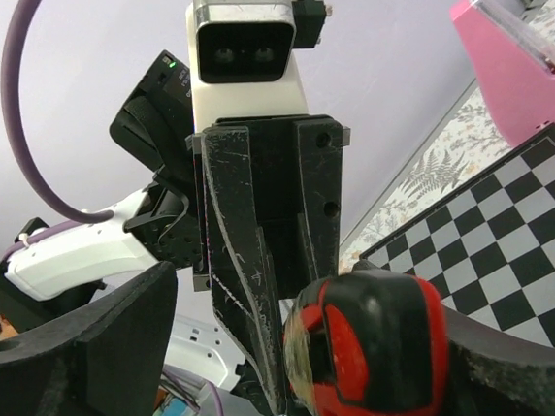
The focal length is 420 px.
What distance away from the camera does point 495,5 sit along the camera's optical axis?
491 mm

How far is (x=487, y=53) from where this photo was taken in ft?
1.653

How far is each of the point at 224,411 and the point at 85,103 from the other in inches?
23.16

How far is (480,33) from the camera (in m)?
0.492

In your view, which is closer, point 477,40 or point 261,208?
point 261,208

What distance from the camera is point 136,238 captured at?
0.347 meters

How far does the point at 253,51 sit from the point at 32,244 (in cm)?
34.6

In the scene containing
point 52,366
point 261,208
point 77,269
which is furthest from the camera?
point 77,269

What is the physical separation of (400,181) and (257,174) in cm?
59.2

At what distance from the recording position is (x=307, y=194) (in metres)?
0.194

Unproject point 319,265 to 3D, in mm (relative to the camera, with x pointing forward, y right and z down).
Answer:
(189, 19, 26)

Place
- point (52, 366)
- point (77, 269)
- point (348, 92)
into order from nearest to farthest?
1. point (52, 366)
2. point (77, 269)
3. point (348, 92)

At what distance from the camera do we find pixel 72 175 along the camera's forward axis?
2.322 ft

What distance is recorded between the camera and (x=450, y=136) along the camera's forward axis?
70.8 centimetres

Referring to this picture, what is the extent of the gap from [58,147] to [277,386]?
2.182ft

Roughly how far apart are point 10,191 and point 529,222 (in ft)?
2.506

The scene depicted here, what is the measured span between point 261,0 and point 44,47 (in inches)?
24.19

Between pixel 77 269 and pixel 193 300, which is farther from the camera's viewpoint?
pixel 193 300

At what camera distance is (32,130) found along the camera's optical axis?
67.3cm

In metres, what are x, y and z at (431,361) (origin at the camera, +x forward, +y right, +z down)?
(0.073, 0.027, 0.027)

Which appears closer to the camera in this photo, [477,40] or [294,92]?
[294,92]

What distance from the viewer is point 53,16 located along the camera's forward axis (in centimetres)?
63.6

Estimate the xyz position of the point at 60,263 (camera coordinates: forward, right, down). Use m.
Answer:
(0.394, -0.208, 0.053)
